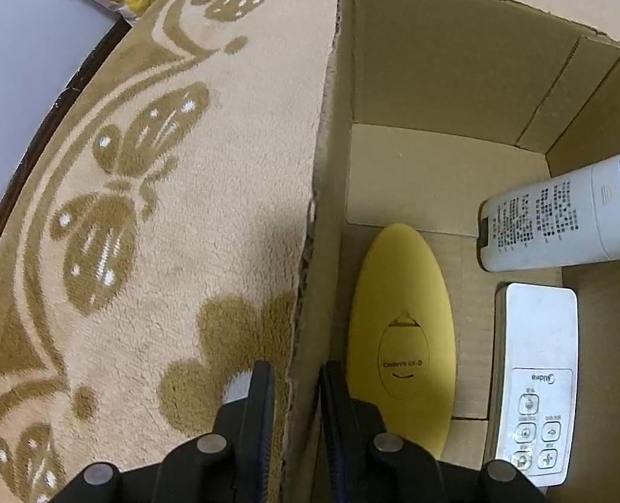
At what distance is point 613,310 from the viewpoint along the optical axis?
0.432 ft

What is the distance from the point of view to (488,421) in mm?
162

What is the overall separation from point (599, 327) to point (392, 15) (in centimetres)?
17.8

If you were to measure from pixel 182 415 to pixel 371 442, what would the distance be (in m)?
0.148

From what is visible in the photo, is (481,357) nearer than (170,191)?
Yes

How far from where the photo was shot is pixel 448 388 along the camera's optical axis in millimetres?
165

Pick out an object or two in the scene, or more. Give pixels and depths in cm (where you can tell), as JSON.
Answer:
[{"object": "beige blanket", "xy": [157, 246], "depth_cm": 23.0}, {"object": "larger white remote", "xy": [613, 204]}, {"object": "cardboard box", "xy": [322, 138]}, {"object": "yellow oval remote", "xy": [400, 342], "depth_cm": 17.5}]

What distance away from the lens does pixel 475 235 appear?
195 millimetres

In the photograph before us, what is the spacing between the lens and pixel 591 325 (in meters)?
0.149

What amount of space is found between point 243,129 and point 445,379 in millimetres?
205

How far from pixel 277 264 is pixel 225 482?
14.8cm

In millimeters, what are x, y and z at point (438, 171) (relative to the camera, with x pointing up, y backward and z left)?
(49, -210, -77)

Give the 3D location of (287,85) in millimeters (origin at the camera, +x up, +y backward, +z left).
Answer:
(124, -256, 16)

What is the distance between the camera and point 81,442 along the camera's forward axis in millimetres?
191

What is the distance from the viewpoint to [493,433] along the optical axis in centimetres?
15.3

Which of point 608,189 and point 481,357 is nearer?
point 608,189

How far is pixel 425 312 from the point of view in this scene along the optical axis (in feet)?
0.585

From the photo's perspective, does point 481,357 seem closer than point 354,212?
Yes
